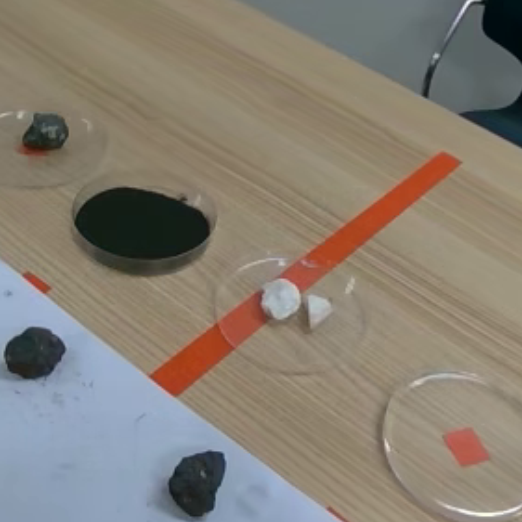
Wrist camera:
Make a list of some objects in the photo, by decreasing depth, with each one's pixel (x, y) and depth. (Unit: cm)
- black rock: [47, 130], 49.5 cm
- black powder dish: [132, 223], 45.8 cm
- white chalk piece: [281, 298], 43.4 cm
- white chalk piece: [316, 309], 42.8 cm
- orange tape strip: [244, 320], 42.3 cm
- clear petri dish: [290, 344], 41.7 cm
- orange tape strip: [465, 446], 38.8 cm
- black rock: [32, 353], 36.2 cm
- black rock: [194, 483], 32.7 cm

